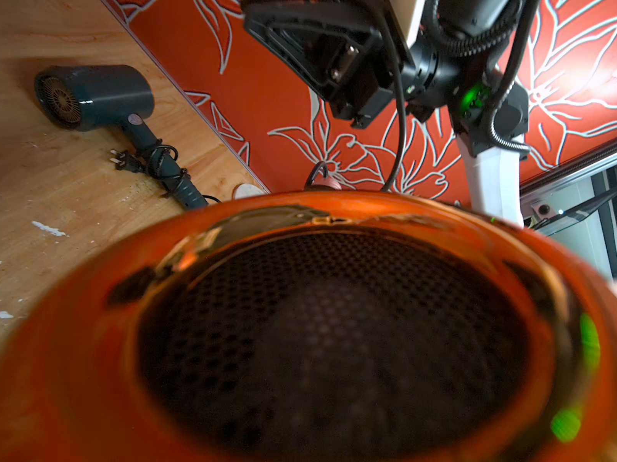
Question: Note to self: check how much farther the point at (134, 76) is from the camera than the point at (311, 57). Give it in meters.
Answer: 0.211 metres

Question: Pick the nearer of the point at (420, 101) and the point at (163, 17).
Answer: the point at (420, 101)

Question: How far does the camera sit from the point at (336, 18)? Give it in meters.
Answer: 0.167 metres

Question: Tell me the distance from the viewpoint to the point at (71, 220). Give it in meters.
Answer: 0.342 metres

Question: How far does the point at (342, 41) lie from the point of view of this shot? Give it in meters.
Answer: 0.185 metres

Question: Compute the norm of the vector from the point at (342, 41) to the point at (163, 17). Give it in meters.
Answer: 0.613 metres

